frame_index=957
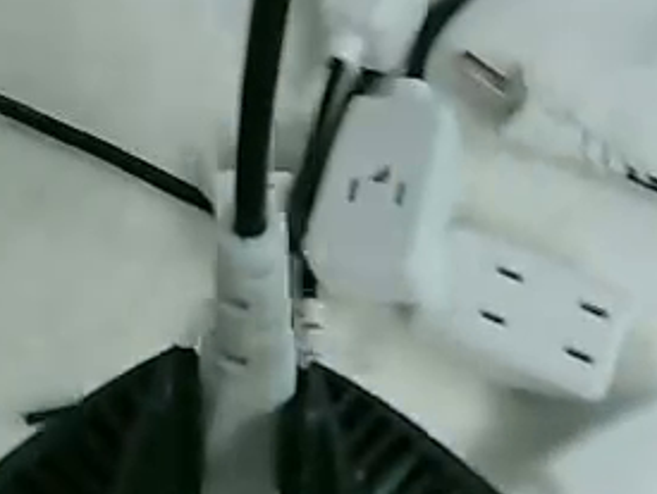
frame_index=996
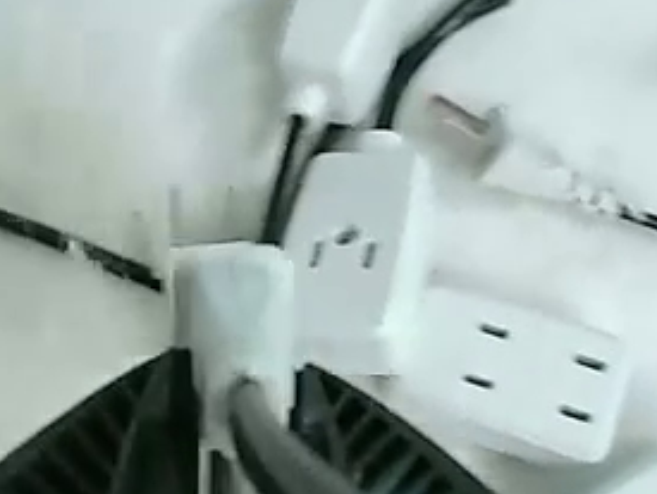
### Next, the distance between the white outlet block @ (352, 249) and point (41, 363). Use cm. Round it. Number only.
8

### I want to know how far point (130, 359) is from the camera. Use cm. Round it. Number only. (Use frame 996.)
25

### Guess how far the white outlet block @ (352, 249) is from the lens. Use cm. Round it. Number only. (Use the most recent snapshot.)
24

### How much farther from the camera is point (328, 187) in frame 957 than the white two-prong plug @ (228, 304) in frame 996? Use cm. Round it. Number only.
13

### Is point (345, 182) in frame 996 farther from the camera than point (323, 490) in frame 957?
yes

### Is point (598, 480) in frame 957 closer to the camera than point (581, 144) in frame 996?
yes

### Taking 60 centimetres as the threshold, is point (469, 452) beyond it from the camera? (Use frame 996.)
no

